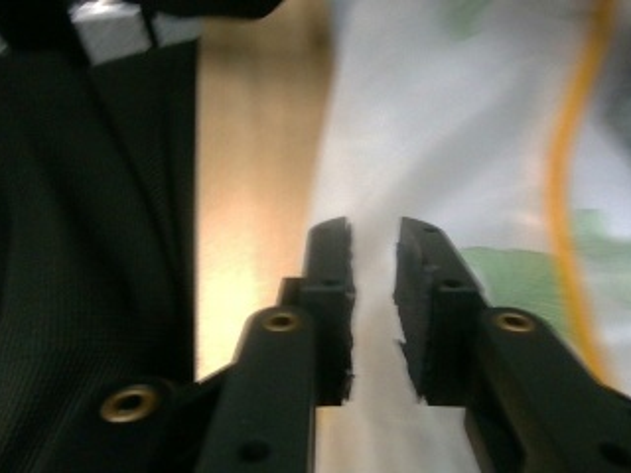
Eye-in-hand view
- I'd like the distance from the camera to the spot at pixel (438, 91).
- 0.179 metres.
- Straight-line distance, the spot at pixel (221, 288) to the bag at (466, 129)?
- 0.115 metres.
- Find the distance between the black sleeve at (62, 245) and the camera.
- 0.210 metres.
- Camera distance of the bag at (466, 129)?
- 0.170 metres.
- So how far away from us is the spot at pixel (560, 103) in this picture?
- 0.177 metres.
